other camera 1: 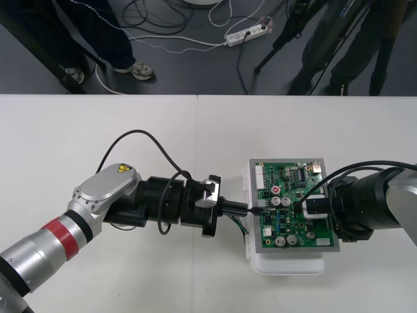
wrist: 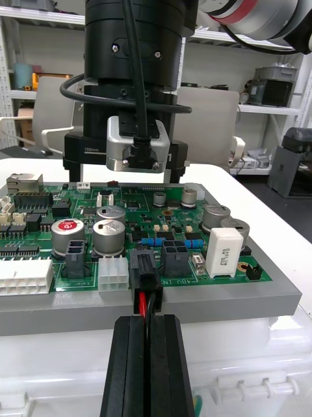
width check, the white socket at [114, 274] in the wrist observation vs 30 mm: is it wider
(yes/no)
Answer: No.
